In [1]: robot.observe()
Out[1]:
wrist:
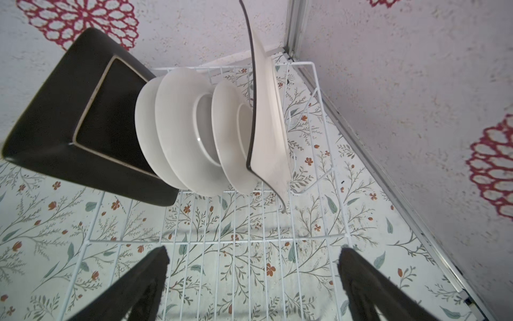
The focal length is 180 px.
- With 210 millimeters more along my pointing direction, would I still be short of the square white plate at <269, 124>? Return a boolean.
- False
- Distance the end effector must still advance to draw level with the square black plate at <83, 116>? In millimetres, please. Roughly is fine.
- ~140 millimeters
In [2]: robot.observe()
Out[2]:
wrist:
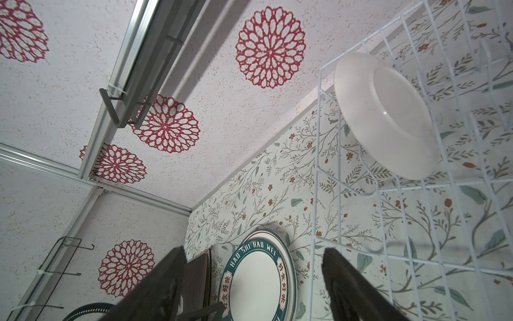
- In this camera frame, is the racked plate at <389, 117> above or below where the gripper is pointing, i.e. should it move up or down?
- Up
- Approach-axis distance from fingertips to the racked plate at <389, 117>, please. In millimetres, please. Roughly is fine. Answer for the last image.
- ~130 millimeters
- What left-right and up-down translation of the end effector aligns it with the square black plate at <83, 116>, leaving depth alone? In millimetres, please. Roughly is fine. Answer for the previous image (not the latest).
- 191 millimeters to the left and 34 millimeters up
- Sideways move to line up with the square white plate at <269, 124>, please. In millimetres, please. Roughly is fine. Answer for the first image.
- 16 millimeters to the right
